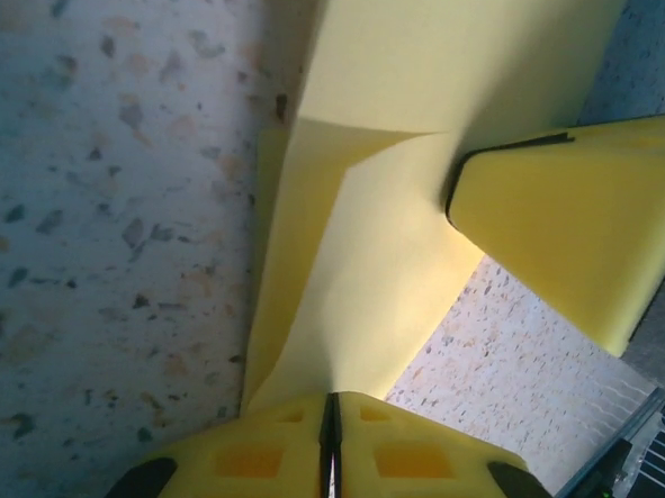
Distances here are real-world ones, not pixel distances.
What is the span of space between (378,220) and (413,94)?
2.3 centimetres

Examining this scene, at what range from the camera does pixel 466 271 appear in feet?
0.36

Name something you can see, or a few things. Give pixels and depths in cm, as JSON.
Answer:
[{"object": "paper", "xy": [358, 242], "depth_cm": 8.1}]

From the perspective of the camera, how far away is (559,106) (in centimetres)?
11.1

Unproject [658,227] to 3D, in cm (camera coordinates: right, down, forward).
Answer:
(4.9, -0.3, 6.7)

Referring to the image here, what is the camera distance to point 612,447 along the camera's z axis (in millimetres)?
404

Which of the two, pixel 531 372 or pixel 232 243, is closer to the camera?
pixel 232 243

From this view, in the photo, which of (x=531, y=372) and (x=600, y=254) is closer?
(x=600, y=254)

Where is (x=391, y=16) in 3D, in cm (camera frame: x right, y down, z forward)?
(0.9, -3.5, 6.6)

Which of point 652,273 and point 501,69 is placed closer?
point 652,273

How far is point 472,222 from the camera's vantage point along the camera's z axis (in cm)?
8.8

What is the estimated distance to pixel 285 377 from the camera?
0.268ft

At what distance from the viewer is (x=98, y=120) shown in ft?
0.15

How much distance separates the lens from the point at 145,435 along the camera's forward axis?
66mm

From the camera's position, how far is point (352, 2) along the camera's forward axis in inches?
2.43

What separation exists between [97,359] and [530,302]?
133 mm

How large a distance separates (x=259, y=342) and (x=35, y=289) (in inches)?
1.37

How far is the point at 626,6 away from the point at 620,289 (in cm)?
8.9
